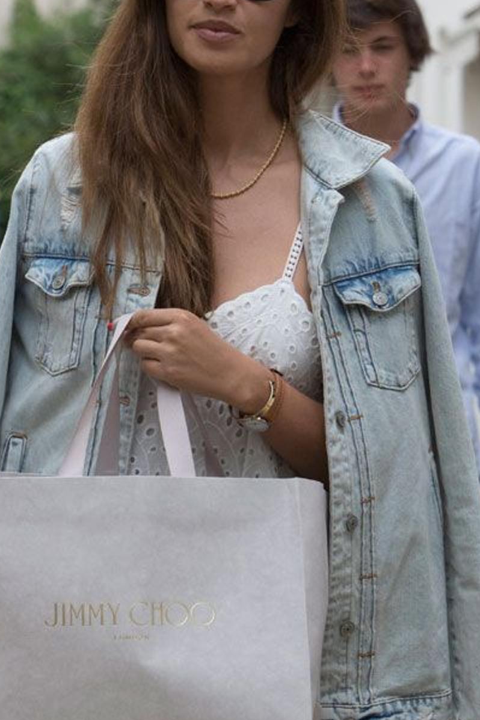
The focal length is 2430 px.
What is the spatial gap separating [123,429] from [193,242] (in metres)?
0.26

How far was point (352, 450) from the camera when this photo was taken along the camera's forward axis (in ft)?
10.2

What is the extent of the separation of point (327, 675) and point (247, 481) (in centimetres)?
38

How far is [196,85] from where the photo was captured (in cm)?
333

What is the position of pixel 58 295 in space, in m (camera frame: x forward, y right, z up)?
(3.15, -0.24, 0.08)

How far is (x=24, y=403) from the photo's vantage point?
124 inches

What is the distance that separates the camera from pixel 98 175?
3191 mm

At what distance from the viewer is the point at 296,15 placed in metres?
3.39

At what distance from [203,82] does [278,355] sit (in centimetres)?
42

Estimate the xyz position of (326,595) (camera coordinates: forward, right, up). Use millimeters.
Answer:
(3018, 107, -292)

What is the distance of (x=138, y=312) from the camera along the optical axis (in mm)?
3015

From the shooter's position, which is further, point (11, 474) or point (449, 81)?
point (449, 81)

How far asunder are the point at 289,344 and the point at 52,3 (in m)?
35.9

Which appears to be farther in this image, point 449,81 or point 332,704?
point 449,81

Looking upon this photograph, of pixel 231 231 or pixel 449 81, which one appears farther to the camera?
pixel 449 81

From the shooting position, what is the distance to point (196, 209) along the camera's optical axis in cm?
321

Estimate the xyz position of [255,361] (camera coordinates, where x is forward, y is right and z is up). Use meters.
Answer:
(3.10, 0.02, 0.00)

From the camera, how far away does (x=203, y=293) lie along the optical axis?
3.16 meters

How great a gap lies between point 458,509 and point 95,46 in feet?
2.92

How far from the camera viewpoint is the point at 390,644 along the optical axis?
3.15m

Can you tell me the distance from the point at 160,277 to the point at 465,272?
2348mm
